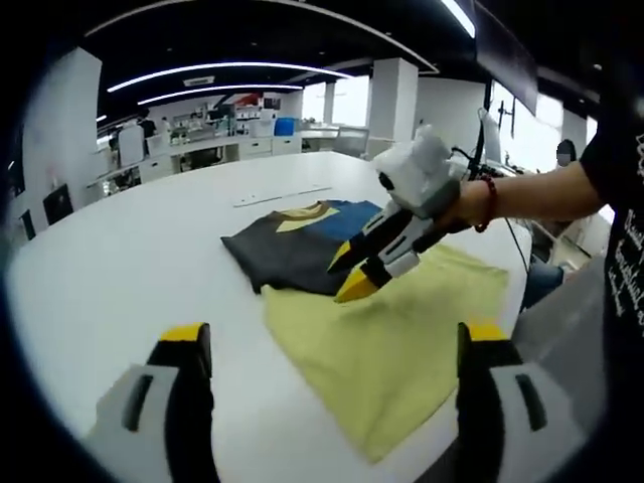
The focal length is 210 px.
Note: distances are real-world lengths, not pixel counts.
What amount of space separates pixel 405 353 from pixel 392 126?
451.0 cm

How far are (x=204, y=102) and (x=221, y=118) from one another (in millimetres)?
1144

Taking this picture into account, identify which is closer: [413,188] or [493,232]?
[413,188]

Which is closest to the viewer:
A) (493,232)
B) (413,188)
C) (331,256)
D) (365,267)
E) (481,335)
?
(481,335)

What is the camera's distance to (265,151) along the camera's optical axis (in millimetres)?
2252

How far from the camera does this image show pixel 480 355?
62 millimetres

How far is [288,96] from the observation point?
6166 mm

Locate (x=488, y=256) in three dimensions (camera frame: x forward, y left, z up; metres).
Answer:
(0.361, -0.334, -0.042)

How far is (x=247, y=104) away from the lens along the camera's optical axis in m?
5.517

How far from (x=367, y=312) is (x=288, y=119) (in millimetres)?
2746

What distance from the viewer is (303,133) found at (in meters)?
2.924

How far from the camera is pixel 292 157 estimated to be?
3.419 ft

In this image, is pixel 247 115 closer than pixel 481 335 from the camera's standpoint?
No

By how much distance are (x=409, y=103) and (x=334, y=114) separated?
271.6cm

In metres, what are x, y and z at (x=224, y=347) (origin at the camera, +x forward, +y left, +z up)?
(0.182, 0.114, -0.118)

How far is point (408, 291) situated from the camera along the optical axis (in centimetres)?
27.6

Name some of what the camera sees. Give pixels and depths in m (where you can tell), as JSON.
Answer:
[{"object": "dark grey sleeve", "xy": [287, 257], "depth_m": 0.317}, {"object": "white table", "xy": [101, 262]}, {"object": "blue sleeve", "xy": [348, 216], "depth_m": 0.455}, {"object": "thin pale strip", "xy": [278, 196], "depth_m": 0.549}, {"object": "red wristband", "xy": [491, 199], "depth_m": 0.183}]

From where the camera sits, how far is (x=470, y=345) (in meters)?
0.072
